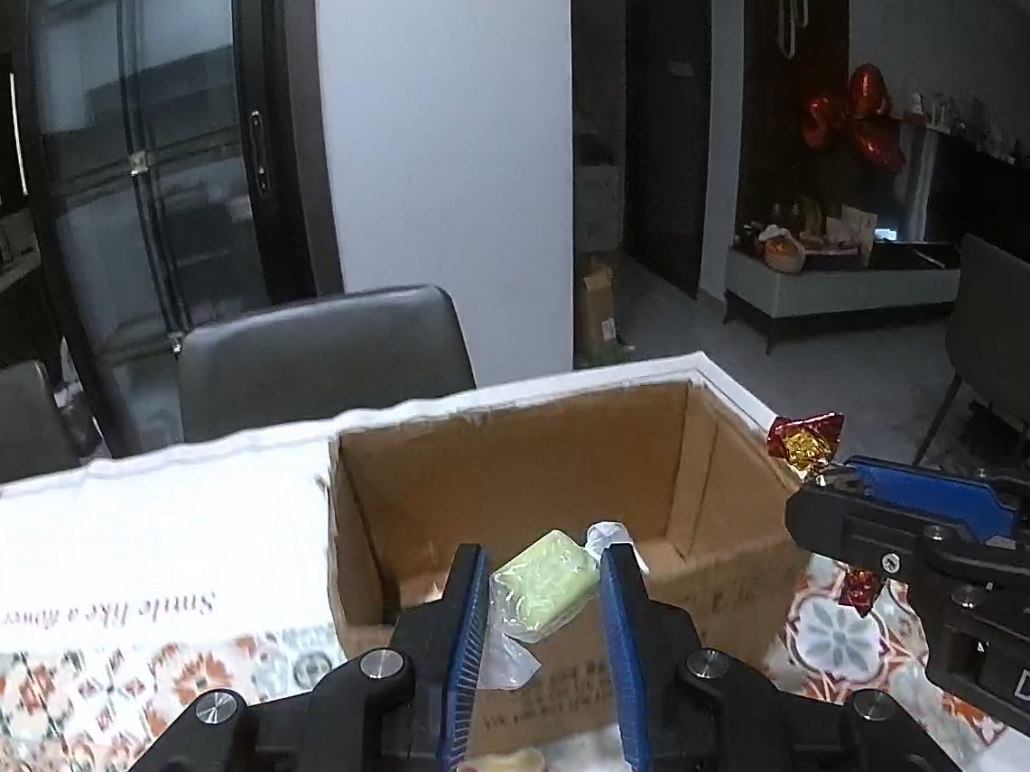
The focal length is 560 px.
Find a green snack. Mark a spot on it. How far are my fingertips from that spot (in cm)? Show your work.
Where the fingertips would meet: pixel (542, 565), depth ≈ 13.1 cm
Green snack: pixel (552, 578), depth ≈ 12.8 cm
Ahead = object depth - fingertip depth = 12.8 - 13.1 = -0.3 cm
Right of the fingertips ≈ 0.2 cm
Down from the fingertips ≈ 0.3 cm
Total distance = √(ahead² + right² + down²) = √((-0.3)² + 0.2² + 0.3²) = 0.5 cm
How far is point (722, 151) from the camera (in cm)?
232.3
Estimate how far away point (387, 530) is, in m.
0.352
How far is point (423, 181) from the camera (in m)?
1.205
